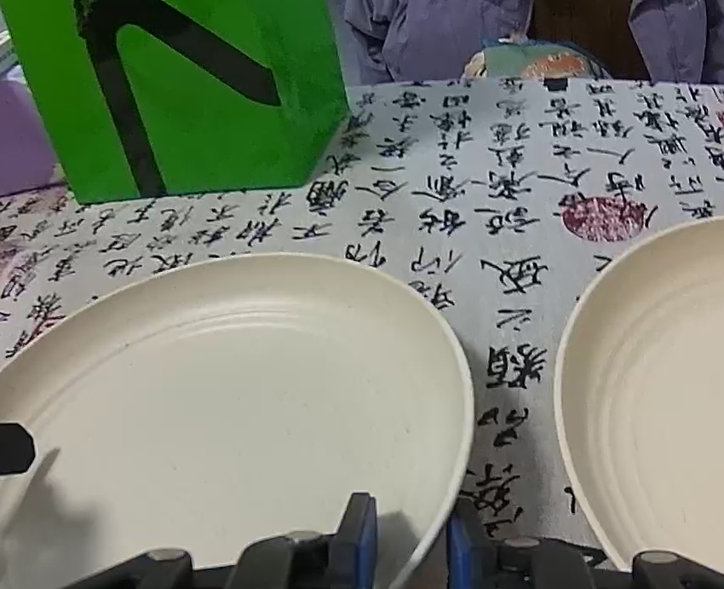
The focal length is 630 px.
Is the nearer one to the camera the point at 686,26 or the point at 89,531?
the point at 89,531

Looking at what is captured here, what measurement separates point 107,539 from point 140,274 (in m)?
0.174

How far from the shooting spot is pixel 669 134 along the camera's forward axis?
1.141 feet

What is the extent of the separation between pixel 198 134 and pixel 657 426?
0.287 meters

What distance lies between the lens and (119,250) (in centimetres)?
34.7

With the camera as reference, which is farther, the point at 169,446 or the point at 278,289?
the point at 278,289

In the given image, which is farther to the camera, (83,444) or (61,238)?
(61,238)

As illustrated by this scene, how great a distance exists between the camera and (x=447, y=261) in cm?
28.8

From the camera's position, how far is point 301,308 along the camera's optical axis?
23.3 centimetres

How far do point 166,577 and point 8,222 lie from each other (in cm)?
43.3

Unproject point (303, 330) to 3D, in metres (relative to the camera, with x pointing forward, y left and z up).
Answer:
(0.229, 0.021, -0.013)

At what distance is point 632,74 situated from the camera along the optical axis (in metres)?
0.857

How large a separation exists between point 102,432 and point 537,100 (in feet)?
1.087

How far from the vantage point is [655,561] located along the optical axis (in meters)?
0.078

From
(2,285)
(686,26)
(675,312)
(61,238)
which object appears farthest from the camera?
(686,26)

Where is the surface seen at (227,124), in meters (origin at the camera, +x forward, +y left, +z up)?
(0.345, 0.076, 0.097)

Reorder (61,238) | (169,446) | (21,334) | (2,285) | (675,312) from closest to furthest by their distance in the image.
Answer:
(169,446)
(675,312)
(21,334)
(2,285)
(61,238)

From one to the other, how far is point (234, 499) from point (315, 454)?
0.093ft

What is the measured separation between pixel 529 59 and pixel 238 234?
1.803 feet

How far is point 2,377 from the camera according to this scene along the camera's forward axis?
0.711ft

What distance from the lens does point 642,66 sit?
845 mm

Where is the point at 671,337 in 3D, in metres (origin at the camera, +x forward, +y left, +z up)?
(0.224, -0.119, -0.015)

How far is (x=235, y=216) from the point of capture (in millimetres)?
353
